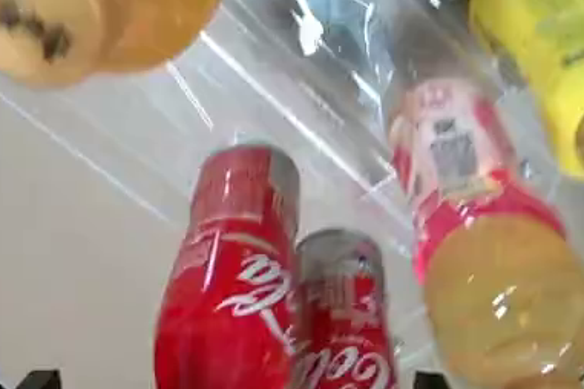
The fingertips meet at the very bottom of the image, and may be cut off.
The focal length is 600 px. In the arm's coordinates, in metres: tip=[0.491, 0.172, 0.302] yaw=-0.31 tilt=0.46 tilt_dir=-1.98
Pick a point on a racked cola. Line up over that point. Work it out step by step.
Racked cola: at (227, 349)
Spot straight below the gripper: (288, 15)
Error right in the image ≈ -0.009 m
Error up in the image ≈ -0.026 m
Image right, in the arm's axes = (cos(yaw), sin(yaw)) = (cos(-0.31), sin(-0.31)) = (0.952, -0.305)
Image up, in the arm's axes = (-sin(yaw), cos(yaw)) = (0.305, 0.952)
Move = error right · image right + error up · image up = -0.009 · (0.952, -0.305) + (-0.026) · (0.305, 0.952) = (-0.016, -0.022) m
New position = tip + move = (0.491, 0.172) + (-0.016, -0.022) = (0.475, 0.150) m
Length of the move = √((-0.016)² + (-0.022)²) = 0.027 m
Already lined up (within 0.02 m)? 0.027 ≥ 0.02, so no
